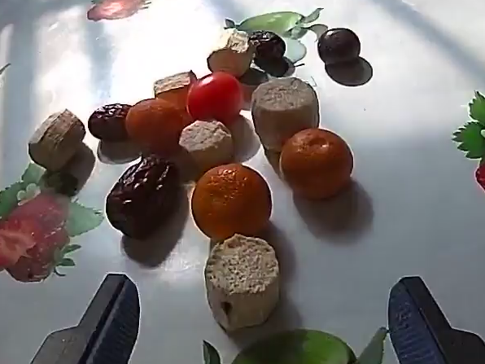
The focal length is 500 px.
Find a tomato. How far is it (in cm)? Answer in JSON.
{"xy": [216, 95], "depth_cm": 26.8}
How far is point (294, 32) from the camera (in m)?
0.344
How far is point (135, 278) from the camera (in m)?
0.219
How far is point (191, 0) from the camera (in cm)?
40.7
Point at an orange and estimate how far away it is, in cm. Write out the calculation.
Pixel: (229, 199)
Opposite edges: (191, 208), (270, 194)
Size in the image = √((270 − 191)² + (208 − 194)²) = 80 px
Actual size ≈ 3.4 cm
Distance from the camera = focal length × actual size / size in the image = 500 × 3.4 / 80 = 21.2 cm
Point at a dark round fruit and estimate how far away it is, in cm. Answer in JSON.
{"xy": [338, 44], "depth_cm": 29.7}
